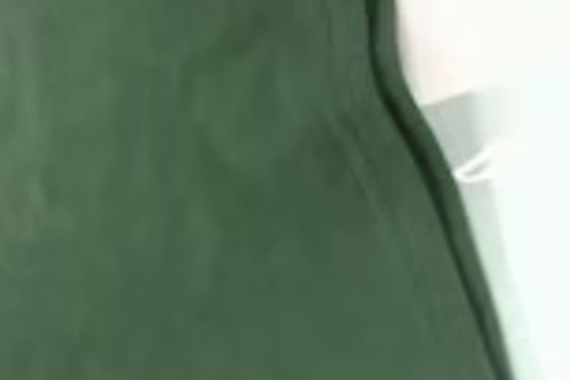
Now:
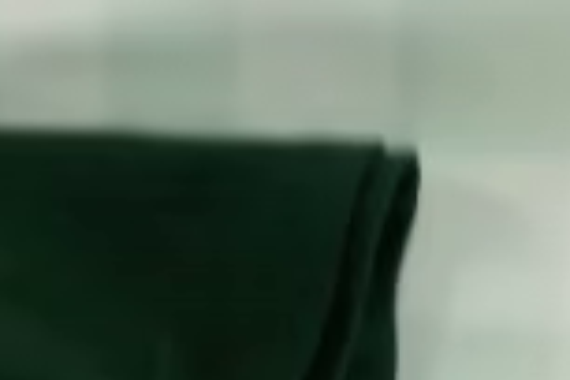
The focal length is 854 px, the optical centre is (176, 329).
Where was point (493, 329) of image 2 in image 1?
out of view
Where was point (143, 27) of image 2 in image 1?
out of view
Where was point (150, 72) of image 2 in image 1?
out of view
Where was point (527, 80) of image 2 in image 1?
out of view
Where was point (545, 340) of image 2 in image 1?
out of view
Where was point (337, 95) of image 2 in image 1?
out of view
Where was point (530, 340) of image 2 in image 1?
out of view
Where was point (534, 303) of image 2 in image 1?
out of view
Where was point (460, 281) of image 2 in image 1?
out of view
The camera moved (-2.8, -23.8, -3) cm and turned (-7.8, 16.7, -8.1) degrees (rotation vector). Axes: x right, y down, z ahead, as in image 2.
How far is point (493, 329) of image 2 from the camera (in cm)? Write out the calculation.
In image 1: out of view, so can't triangulate
Depth by eye ≈ 20.1 cm
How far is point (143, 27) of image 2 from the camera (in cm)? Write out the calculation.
In image 1: out of view, so can't triangulate
Depth by eye ≈ 22.4 cm
